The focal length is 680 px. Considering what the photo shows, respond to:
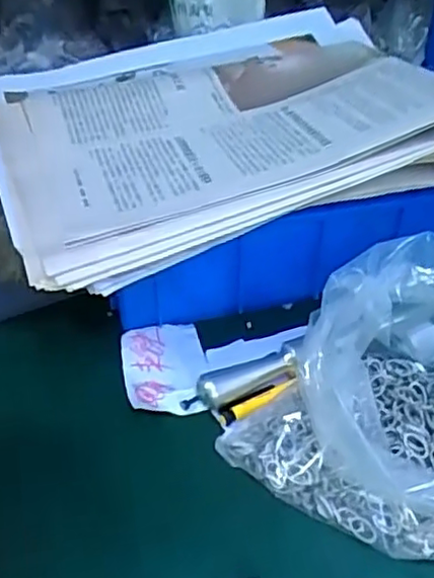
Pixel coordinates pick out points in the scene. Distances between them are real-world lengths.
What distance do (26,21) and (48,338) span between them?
1.724 m

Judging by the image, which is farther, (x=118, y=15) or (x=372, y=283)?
(x=118, y=15)

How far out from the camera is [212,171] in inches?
15.93

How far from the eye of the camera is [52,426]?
0.383m

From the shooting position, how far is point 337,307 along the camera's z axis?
370mm

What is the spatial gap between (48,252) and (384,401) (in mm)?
199

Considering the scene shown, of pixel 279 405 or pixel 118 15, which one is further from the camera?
pixel 118 15

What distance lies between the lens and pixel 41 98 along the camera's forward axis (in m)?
0.489

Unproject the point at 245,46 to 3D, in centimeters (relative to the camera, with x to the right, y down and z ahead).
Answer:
(2.3, -19.2, 54.6)

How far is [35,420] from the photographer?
0.387 meters

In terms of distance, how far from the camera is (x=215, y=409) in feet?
1.285

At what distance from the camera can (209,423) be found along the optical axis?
395mm

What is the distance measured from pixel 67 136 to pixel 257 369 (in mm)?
201

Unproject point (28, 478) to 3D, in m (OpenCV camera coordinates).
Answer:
(-0.099, 0.100, 0.354)

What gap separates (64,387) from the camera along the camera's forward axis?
408 millimetres

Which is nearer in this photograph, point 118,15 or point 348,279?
point 348,279

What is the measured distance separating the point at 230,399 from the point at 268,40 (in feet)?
1.016

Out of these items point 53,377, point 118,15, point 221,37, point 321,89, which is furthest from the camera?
point 118,15

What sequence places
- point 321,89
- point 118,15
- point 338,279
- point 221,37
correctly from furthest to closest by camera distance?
point 118,15 → point 221,37 → point 321,89 → point 338,279

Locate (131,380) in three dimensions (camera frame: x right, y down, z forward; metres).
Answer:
(-0.052, 0.056, 0.412)

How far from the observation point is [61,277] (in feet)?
1.147

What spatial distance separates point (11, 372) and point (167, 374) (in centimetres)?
9.7

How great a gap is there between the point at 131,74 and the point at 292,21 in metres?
0.141
